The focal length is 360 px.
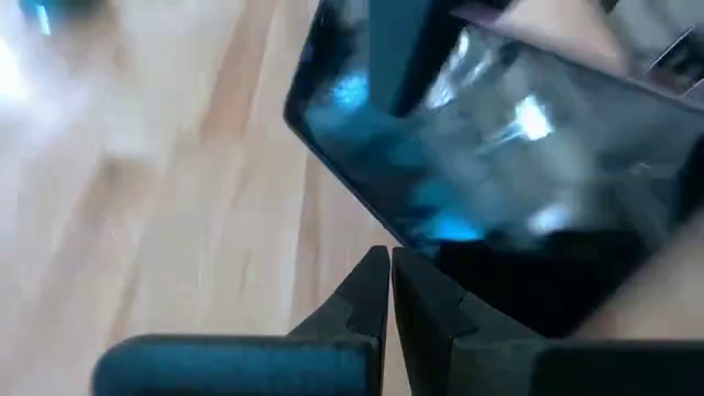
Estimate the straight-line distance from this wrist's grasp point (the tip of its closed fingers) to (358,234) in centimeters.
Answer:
11.6

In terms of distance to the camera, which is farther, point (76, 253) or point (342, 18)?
point (76, 253)

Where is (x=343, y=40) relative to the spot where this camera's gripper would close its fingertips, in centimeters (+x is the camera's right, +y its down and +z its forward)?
(-1.4, -7.6, 1.6)

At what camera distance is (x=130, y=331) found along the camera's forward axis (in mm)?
183

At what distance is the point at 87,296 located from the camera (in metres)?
0.191

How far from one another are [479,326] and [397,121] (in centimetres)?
8.2

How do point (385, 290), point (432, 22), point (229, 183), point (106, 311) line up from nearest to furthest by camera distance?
point (385, 290)
point (432, 22)
point (106, 311)
point (229, 183)

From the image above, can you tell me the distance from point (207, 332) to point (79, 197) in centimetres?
12.4

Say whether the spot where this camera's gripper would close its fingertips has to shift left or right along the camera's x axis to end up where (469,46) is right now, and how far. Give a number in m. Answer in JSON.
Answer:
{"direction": "right", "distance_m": 0.026}

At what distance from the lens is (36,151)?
237 millimetres

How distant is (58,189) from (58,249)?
4.3 centimetres

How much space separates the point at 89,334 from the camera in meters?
0.181

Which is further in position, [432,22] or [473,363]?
[432,22]

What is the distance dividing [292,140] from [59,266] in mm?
158

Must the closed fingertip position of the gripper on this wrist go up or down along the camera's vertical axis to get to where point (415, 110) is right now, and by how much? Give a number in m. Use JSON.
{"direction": "up", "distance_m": 0.050}

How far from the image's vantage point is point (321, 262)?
21.3 centimetres

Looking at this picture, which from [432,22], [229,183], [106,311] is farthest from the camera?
[229,183]

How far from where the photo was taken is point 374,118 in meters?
0.128

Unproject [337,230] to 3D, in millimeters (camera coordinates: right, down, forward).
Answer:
(-11, 19, 226)

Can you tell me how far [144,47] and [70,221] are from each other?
16.6 cm

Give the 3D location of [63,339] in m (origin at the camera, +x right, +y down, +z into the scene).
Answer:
(-0.148, 0.070, 0.179)

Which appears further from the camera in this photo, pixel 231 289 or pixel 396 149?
pixel 231 289

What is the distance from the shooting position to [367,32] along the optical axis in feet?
0.391

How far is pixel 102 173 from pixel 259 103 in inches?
4.57

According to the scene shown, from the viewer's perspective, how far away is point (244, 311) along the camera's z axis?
194 millimetres

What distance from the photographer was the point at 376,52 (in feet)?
0.386

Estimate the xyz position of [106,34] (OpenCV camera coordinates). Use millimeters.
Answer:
(-214, -143, 303)
